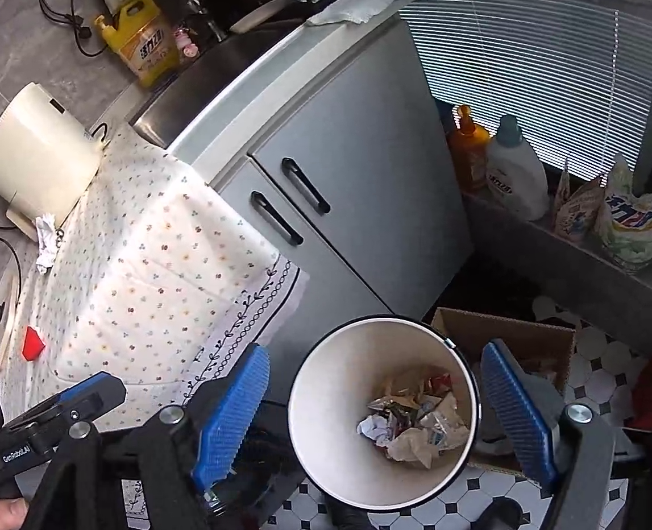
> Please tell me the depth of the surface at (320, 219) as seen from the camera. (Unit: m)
around 0.551 m
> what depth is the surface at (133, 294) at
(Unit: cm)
around 37.1 cm
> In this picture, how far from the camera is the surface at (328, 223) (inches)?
around 22.2 in
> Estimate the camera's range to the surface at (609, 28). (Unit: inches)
around 11.7 in
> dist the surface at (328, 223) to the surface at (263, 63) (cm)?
around 27.0 cm
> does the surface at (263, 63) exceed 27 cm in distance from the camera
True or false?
true
